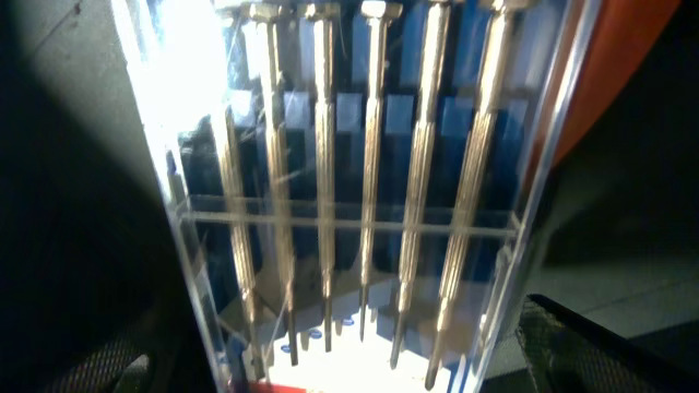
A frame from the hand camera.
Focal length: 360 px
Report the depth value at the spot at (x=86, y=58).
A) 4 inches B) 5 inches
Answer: A)
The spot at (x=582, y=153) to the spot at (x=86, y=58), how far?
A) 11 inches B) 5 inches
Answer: B)
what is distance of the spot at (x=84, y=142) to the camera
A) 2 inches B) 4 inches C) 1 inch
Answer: B)
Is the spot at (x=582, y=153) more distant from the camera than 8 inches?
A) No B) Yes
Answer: A)
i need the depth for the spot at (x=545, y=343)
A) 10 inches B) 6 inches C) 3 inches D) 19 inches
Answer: C)
